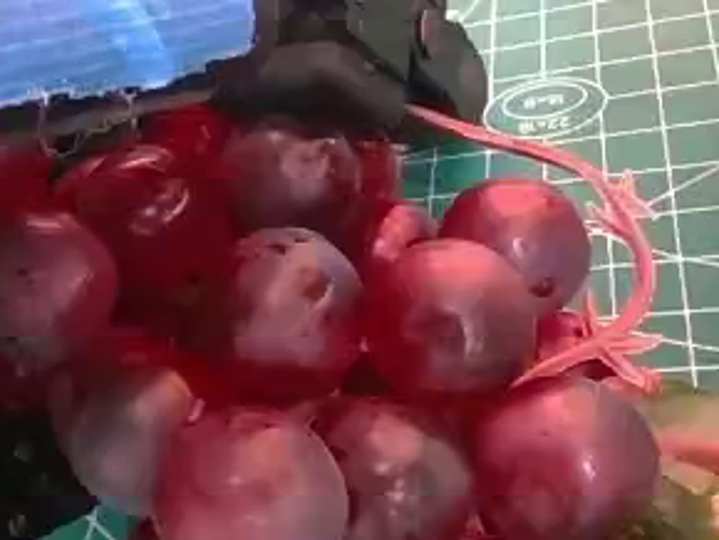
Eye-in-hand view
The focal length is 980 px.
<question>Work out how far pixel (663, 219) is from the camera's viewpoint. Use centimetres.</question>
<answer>approximately 15.6 cm</answer>
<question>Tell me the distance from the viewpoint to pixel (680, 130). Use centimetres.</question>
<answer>approximately 16.9 cm</answer>
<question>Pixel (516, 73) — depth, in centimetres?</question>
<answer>approximately 19.2 cm</answer>
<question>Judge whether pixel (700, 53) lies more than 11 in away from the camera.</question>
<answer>no</answer>
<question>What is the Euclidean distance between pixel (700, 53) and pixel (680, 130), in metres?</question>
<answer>approximately 0.021 m</answer>
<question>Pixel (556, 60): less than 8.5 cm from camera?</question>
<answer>no</answer>
